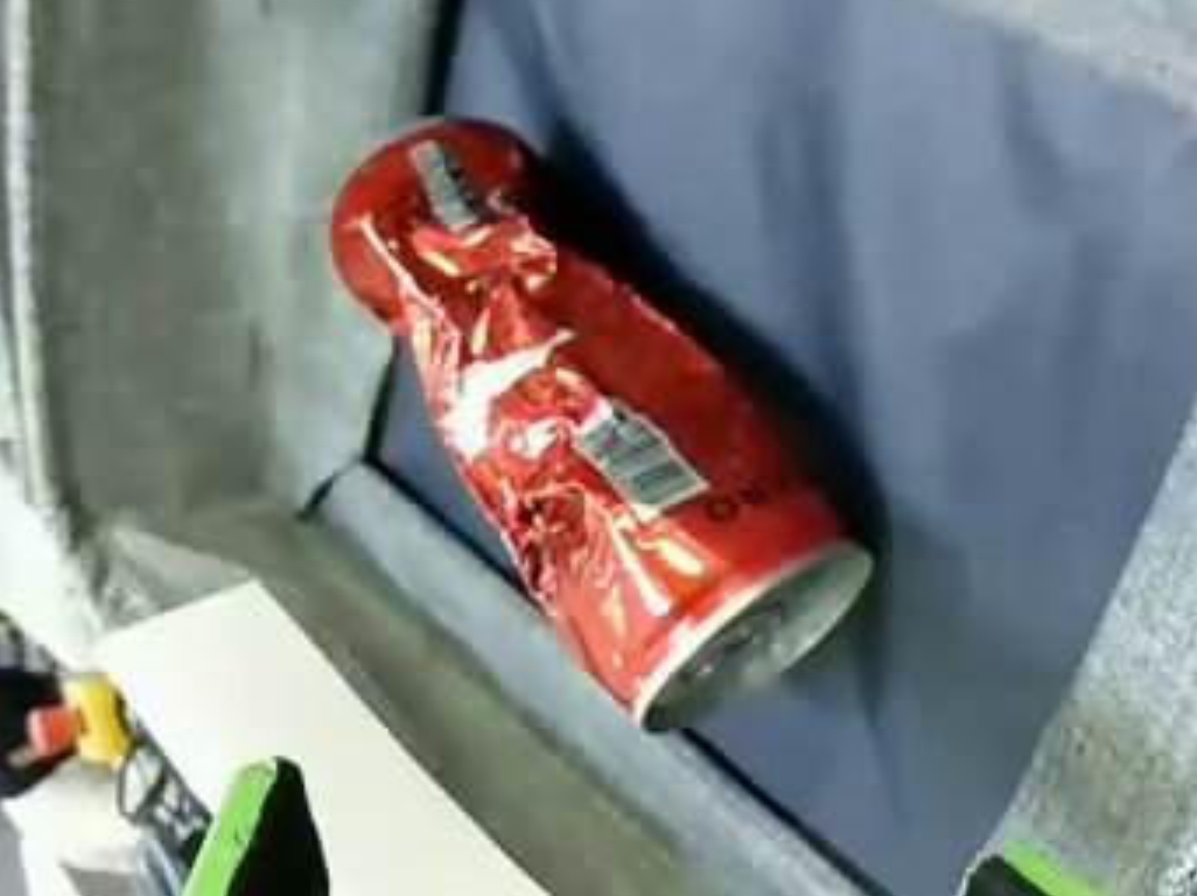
Is the breadth of the crushed red can smaller than 9 cm? Return JSON.
Answer: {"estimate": true}
What depth does the camera see the crushed red can at in cm? Return JSON.
Answer: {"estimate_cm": 21.7}
How much does the crushed red can measure along its longest side in cm? Return JSON.
Answer: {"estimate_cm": 13.0}
